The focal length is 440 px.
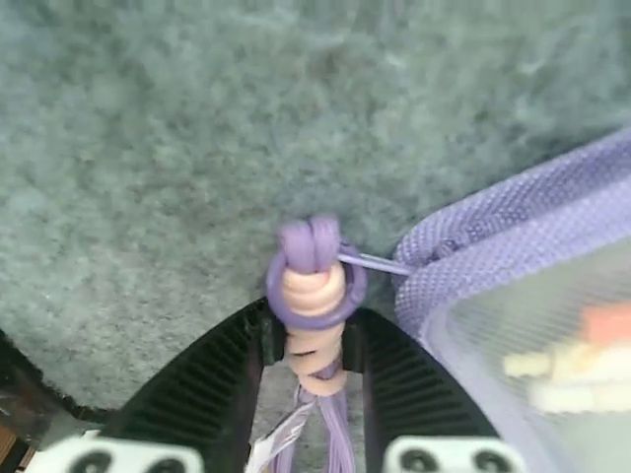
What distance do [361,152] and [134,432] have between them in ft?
0.211

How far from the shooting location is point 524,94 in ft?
0.250

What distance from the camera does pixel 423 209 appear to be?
3.66 inches

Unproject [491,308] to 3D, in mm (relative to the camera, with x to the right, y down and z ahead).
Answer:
(41, 18, 109)

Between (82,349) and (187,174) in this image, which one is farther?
(82,349)

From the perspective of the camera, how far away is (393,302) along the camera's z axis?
11.8cm

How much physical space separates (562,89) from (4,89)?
0.103 meters

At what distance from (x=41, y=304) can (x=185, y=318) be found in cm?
4.1

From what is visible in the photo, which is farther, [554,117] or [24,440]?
[24,440]

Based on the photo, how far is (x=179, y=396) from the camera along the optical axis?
0.086m

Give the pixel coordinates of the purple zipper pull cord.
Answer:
(311,272)

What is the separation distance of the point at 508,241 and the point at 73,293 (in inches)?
4.36

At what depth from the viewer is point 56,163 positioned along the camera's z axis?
95 millimetres

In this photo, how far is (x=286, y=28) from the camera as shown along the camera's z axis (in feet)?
0.241

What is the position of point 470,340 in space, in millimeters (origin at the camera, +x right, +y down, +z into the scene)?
(38, 27, 117)

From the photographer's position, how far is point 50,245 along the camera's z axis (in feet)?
0.362

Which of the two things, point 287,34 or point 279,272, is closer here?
point 287,34

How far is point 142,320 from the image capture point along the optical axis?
125 mm
